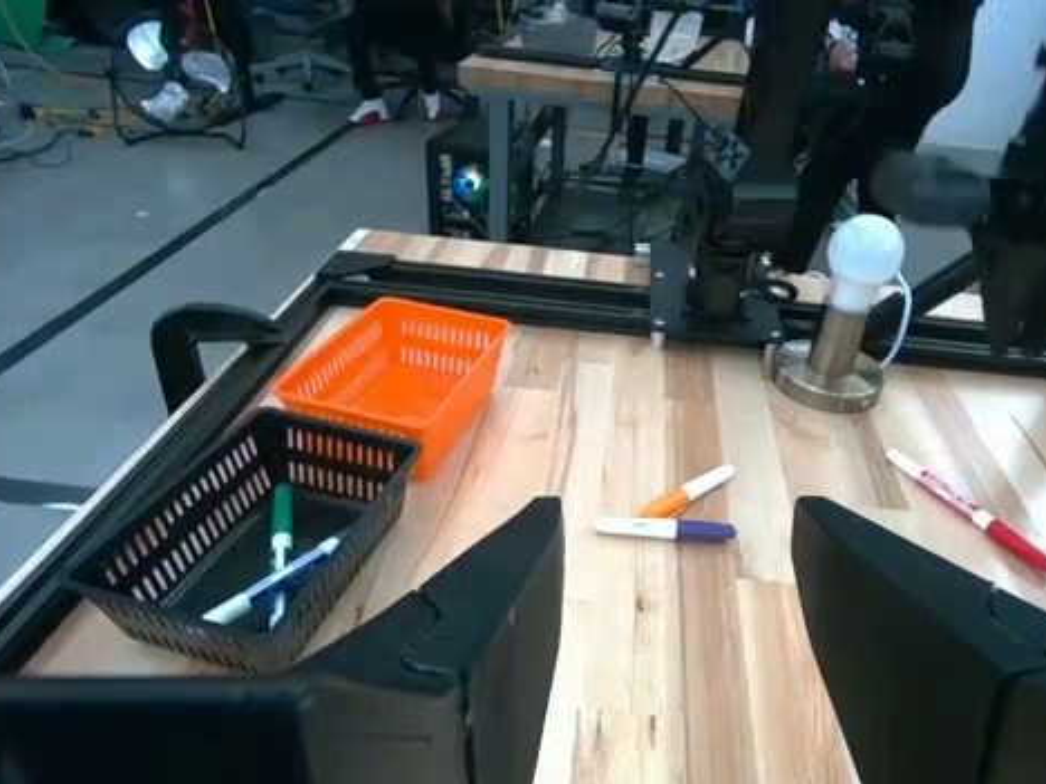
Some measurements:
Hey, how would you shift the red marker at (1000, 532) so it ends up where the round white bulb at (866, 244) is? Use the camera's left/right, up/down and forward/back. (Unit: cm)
6.8 left, then 20.9 up, then 6.8 forward

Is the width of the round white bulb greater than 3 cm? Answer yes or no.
yes

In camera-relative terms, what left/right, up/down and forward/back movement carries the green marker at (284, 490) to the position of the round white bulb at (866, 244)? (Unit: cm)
40.0 right, then 17.7 up, then 9.9 forward

